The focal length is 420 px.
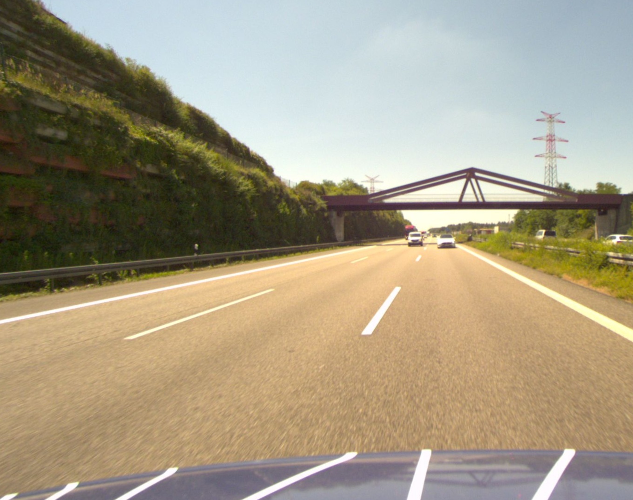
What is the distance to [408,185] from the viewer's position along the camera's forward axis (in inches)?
2472

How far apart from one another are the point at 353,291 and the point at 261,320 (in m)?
3.98

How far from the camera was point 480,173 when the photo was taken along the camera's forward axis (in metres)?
60.1

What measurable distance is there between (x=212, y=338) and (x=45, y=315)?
5.92m

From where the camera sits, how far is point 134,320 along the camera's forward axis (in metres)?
10.3

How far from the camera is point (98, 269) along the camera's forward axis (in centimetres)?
1784

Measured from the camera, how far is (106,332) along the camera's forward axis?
358 inches

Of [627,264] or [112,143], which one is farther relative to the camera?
[112,143]

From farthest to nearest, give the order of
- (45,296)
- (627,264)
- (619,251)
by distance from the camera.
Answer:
(45,296) → (619,251) → (627,264)

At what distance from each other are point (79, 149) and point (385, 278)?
635 inches

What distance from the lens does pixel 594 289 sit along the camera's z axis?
9.74m

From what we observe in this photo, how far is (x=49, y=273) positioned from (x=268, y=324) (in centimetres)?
1028

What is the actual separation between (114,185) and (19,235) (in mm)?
5972

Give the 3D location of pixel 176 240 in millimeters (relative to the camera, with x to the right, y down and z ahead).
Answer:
(-7426, -567, 27222)

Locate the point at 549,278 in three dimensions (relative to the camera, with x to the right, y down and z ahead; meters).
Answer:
(7.72, 0.98, 12.61)

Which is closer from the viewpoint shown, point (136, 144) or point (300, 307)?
point (300, 307)

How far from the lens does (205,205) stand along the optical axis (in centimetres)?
3359

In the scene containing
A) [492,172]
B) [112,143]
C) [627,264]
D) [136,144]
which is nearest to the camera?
[627,264]

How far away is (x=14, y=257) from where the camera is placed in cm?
1862

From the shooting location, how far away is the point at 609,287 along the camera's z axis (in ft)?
30.8

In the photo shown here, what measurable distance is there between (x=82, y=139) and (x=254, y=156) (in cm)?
3328

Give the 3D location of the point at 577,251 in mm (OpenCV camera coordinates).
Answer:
(9757, 82, 13959)
